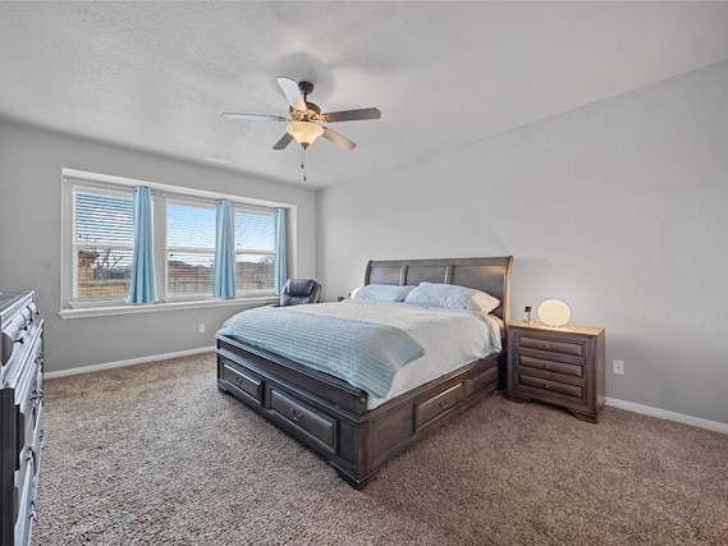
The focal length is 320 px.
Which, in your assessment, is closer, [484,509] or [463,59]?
[484,509]

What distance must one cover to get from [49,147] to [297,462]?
416 centimetres

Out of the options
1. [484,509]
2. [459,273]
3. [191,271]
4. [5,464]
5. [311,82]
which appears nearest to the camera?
[5,464]

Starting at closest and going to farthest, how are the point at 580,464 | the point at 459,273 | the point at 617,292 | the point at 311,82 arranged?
1. the point at 580,464
2. the point at 311,82
3. the point at 617,292
4. the point at 459,273

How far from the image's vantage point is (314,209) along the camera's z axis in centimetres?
605

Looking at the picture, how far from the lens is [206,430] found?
7.84 ft

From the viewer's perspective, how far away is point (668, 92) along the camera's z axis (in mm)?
2767

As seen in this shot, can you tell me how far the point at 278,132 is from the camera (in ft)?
11.5

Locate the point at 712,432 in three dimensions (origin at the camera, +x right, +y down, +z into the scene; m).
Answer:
(2.56, 1.18, 2.54)

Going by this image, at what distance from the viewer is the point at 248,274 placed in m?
5.47

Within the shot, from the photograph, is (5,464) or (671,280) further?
(671,280)

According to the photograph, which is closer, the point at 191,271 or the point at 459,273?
the point at 459,273

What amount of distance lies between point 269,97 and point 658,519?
3693 millimetres

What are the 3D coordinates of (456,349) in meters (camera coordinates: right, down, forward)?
(0.71, 0.60, 2.56)

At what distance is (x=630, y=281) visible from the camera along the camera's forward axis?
294 cm

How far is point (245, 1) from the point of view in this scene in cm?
181

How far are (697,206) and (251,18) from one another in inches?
138

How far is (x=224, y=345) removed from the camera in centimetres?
301

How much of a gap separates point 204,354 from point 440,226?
12.2 feet

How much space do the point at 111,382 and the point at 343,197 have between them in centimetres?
406

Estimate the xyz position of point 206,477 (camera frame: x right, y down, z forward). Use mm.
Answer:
(-931, 1205, 1862)

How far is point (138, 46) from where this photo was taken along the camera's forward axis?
2.11 metres

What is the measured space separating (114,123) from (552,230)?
454 cm
